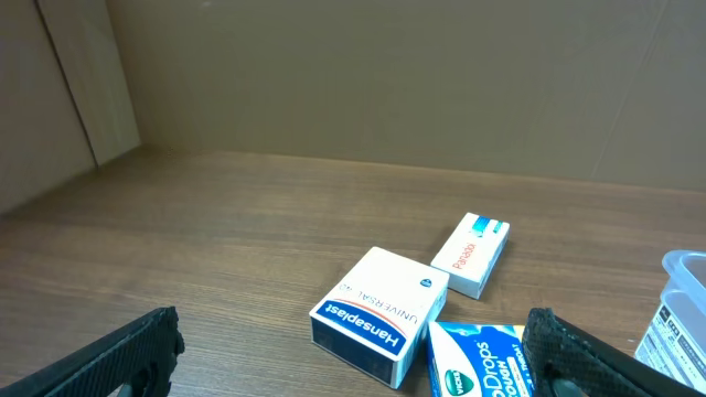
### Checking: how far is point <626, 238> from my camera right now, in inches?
~17 in.

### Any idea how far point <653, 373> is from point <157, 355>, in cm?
~10 cm.

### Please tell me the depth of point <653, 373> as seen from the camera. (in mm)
~61 mm.

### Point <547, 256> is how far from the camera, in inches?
~16 in.

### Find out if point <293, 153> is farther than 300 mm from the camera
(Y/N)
Y.

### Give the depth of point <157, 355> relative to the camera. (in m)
~0.08 m.

